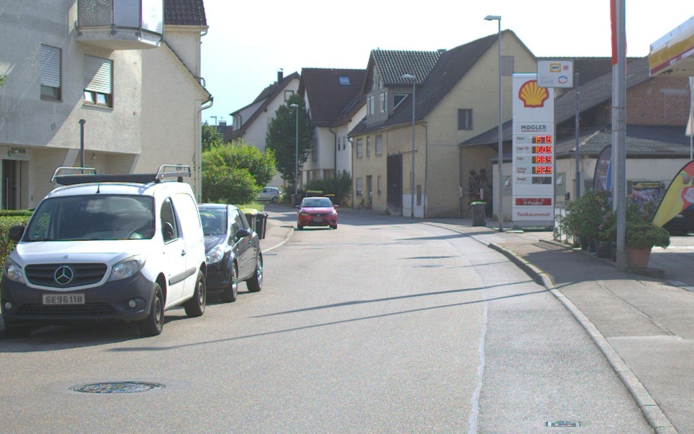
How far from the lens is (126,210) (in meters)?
17.9

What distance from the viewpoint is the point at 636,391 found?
11892 millimetres

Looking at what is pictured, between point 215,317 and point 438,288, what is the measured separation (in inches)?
261

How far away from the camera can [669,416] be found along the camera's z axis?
411 inches

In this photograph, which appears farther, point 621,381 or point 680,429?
point 621,381

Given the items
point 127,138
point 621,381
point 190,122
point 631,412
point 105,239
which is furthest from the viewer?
point 190,122

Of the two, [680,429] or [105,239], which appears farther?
[105,239]

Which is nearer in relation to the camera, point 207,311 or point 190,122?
point 207,311

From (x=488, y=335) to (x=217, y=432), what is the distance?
7379 millimetres

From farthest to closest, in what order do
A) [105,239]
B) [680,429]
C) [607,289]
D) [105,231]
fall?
[607,289]
[105,231]
[105,239]
[680,429]

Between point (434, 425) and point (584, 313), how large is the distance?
9477 mm

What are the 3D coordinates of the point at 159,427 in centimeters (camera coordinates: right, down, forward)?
(-127, 141, 1016)

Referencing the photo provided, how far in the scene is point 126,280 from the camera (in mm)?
16597

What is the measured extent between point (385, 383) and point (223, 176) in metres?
54.0

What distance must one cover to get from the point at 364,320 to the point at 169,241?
299 cm

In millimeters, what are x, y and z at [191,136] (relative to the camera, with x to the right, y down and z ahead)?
(-5687, -2934, 54964)

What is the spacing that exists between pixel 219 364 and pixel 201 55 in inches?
1646

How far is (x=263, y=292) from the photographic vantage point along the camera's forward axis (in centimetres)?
2487

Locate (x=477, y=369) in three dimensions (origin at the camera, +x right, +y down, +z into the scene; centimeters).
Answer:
(118, 136, 1356)

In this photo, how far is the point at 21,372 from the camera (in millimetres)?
13500

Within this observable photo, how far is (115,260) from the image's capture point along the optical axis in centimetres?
1645

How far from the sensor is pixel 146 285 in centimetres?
1652

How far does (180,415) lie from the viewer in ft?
34.7
